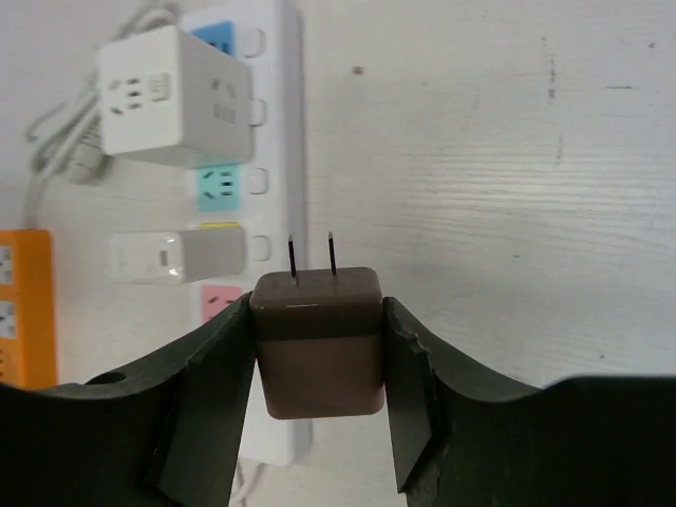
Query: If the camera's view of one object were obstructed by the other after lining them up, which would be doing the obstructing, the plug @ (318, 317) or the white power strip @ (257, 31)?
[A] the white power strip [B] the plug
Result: [B] the plug
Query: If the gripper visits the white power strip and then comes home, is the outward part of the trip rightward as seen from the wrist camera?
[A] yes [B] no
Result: [B] no
